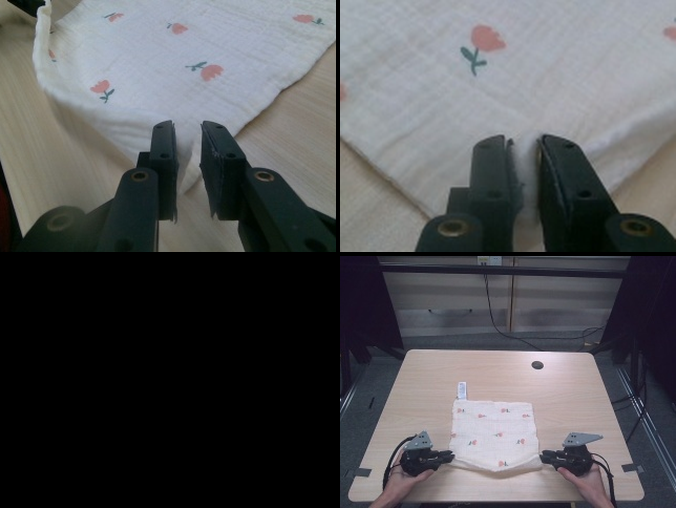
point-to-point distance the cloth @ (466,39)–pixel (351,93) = 5.8 centimeters
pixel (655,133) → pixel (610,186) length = 4.3 centimeters
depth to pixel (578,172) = 8.7 centimeters
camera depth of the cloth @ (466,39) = 17.5 centimeters
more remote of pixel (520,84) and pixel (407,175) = Pixel (520,84)
